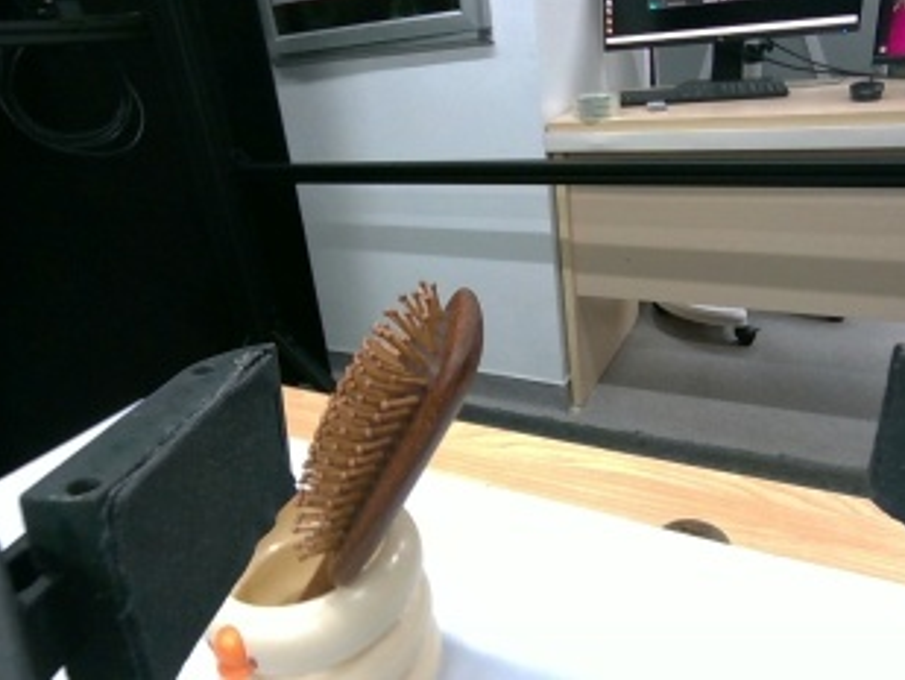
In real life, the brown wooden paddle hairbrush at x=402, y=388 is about 0.12 metres long.
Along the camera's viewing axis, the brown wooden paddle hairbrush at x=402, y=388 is 0.23 metres out.
